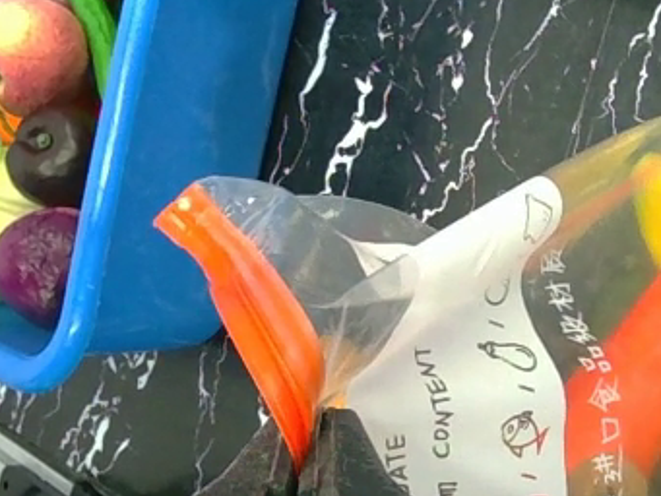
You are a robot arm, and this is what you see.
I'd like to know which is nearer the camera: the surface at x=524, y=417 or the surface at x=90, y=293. surface at x=524, y=417
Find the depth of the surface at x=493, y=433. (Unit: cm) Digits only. 14.4
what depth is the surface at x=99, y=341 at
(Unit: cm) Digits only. 40.6
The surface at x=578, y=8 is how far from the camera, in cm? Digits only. 38.7
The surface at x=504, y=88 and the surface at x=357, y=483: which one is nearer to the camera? surface at x=357, y=483
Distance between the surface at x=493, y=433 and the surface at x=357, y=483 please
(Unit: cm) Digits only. 4.7
